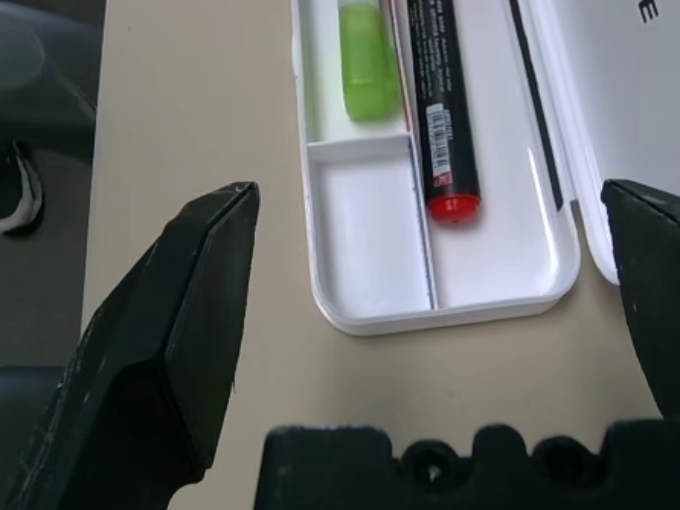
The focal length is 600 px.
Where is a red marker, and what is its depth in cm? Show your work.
Location: (450, 177)
Opposite edges: (415, 75), (460, 68)
Apparent span = √((460 − 415)² + (75 − 68)²) = 46 px
Real span ≈ 1.6 cm
Depth = focal length × real span / apparent span = 600 × 1.6 / 46 = 20.9 cm
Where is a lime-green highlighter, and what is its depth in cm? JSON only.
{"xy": [369, 71], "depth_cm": 20.9}
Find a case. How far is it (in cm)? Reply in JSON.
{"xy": [641, 43], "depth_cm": 17.4}
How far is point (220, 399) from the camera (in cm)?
9.6
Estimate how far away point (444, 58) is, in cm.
21.5
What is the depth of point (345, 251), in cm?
20.2
